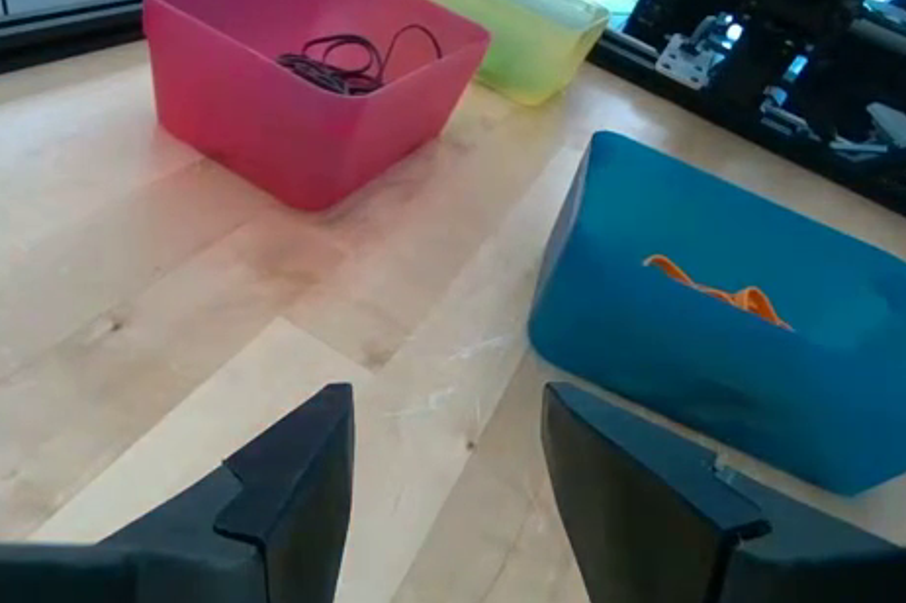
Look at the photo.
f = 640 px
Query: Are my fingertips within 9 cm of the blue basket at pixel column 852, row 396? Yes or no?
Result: No.
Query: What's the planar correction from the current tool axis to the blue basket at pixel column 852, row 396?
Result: Right: 17.0 cm, down: 5.9 cm.
